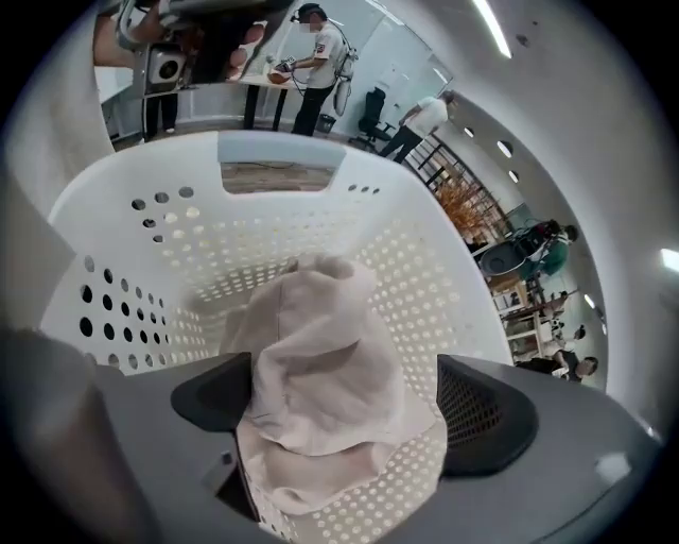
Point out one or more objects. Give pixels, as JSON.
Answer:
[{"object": "basket", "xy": [266, 224]}, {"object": "cloth", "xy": [319, 362]}]

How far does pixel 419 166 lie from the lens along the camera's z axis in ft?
10.284
